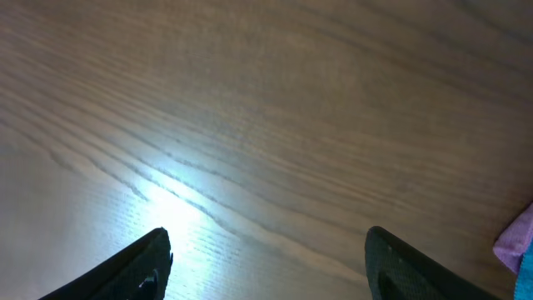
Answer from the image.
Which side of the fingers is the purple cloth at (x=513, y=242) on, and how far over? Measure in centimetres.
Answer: Right 19.7 centimetres
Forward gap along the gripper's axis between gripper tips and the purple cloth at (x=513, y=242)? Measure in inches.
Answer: 3.6 inches
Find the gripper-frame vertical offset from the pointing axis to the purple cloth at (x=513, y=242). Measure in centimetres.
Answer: Down 8.4 centimetres
